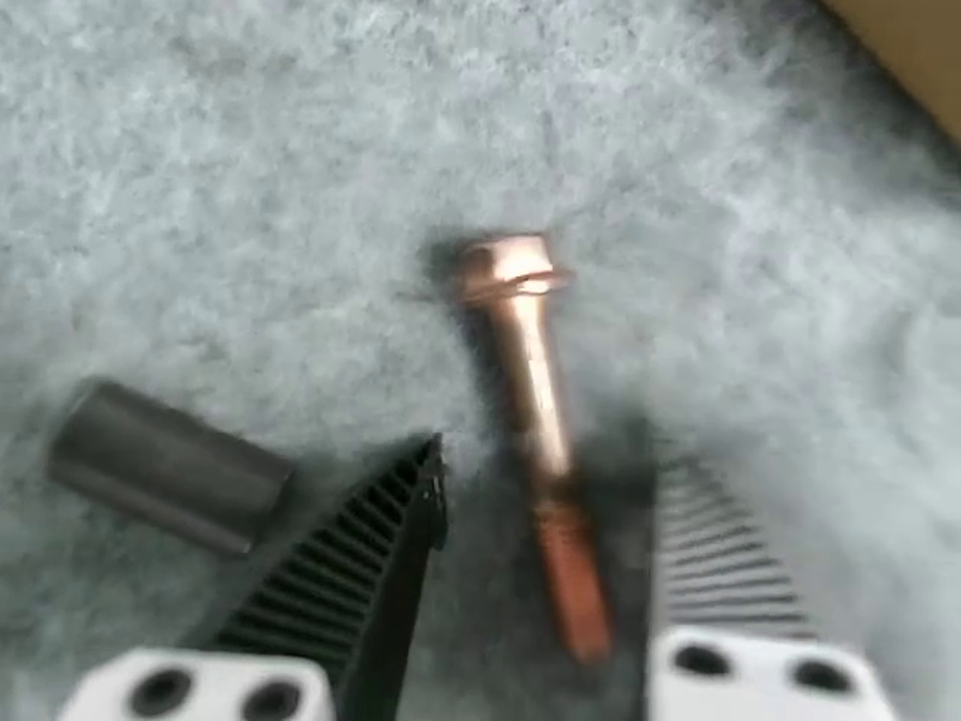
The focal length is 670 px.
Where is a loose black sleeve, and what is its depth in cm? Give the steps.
Location: (167, 467)
Endpoints: (65, 423), (271, 514)
Size in pixels = sqrt((271 - 65)^2 + (514 - 423)^2) = 225 px
Actual size: about 3.5 cm
Depth = focal length * actual size / size in pixels = 670 * 3.5 / 225 = 10.4 cm
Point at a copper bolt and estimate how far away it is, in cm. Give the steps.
Location: (529, 407)
Endpoints: (498, 239), (602, 654)
Size in pixels = sqrt((602 - 498)^2 + (654 - 239)^2) = 428 px
Actual size: about 7.3 cm
Depth = focal length * actual size / size in pixels = 670 * 7.3 / 428 = 11.4 cm
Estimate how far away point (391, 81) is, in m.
0.117
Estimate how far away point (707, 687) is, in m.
0.073
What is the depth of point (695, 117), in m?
0.118
